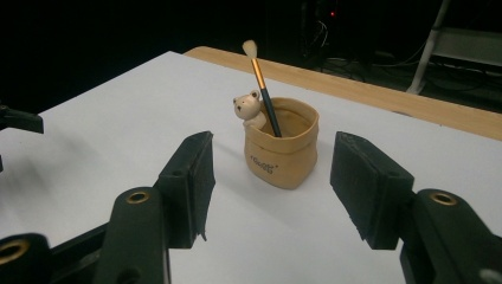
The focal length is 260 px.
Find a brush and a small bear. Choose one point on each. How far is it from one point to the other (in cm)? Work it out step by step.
Brush: pixel (250, 47), depth ≈ 28.4 cm
Small bear: pixel (246, 103), depth ≈ 25.3 cm
Difference across the image ≈ 6.6 cm
Depth difference = 28.4 − 25.3 = 3.1 cm
Total distance = √(difference across the image² + depth difference²) = √(6.6² + 3.1²) = 7.3 cm
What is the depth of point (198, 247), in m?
0.25
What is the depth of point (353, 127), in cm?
35.9
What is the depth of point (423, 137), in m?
0.33
